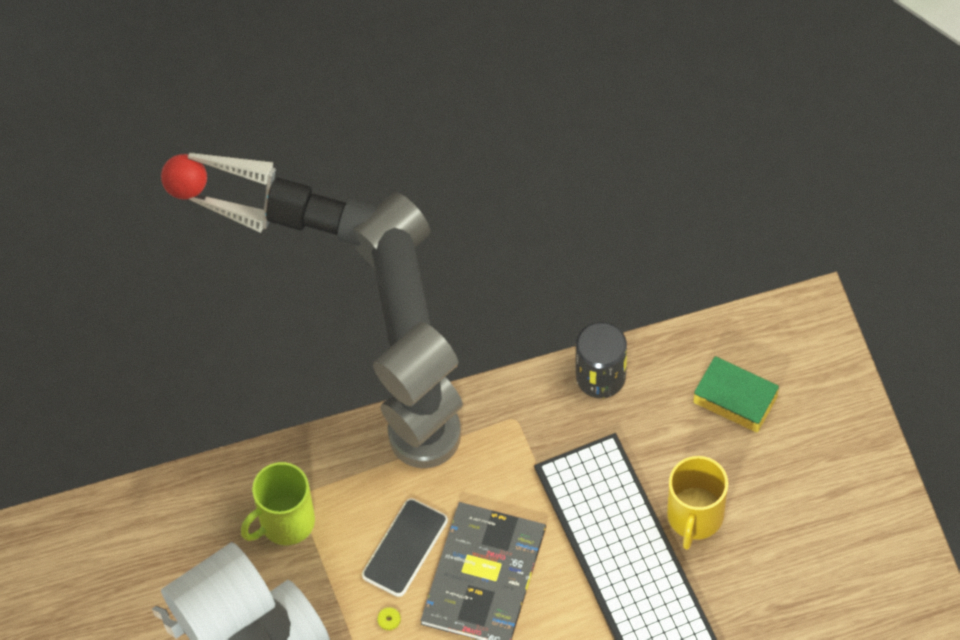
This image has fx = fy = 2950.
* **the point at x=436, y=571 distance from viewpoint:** 13.8 ft
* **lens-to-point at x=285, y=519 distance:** 13.6 ft
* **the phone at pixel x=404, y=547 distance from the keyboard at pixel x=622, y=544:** 1.0 ft
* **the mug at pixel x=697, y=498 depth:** 13.9 ft
